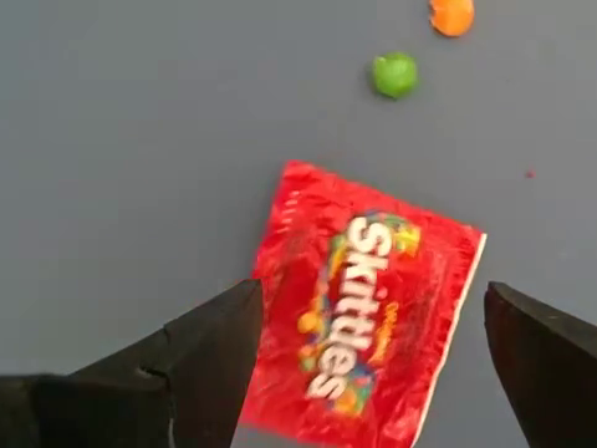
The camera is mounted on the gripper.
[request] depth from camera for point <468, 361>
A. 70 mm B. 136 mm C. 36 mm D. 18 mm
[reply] B
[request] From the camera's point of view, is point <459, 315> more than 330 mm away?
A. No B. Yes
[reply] A
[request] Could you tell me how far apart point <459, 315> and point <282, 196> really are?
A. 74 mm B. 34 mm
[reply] A
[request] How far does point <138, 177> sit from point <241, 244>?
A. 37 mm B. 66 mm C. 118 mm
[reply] A
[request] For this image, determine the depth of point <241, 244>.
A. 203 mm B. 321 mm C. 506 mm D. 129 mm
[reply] D
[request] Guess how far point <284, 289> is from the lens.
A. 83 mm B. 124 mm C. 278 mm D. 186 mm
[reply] B
